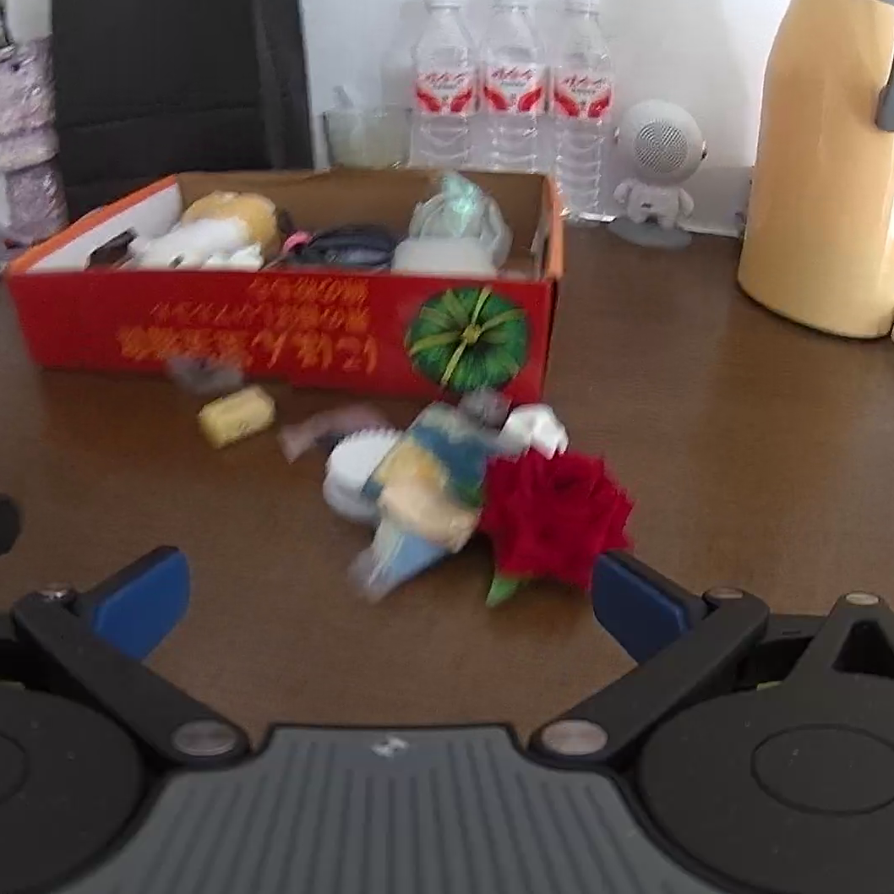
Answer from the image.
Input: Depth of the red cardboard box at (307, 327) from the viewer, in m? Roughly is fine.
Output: Around 0.30 meters.
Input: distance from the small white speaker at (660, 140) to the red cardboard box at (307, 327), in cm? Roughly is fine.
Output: Around 37 centimeters.
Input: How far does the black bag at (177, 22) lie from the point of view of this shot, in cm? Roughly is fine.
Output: Around 46 centimeters.
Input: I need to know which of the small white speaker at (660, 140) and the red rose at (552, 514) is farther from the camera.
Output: The small white speaker.
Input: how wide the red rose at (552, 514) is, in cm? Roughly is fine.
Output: Around 5 centimeters.
